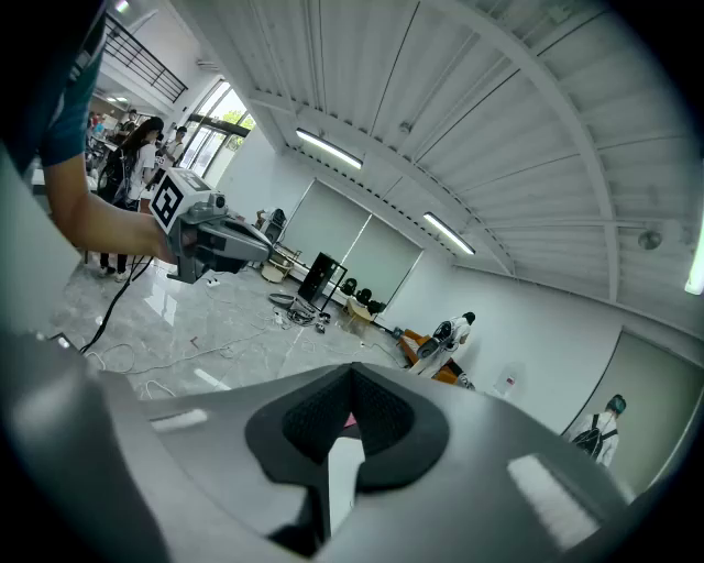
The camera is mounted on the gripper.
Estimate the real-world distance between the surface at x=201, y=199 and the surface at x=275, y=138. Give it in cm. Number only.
473.9

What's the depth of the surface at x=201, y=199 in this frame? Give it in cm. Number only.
18.0

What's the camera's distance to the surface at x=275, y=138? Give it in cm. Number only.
311.2

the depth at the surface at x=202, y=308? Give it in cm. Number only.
163.3

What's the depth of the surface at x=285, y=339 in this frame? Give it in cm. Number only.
214.7

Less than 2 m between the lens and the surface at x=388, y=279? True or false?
false

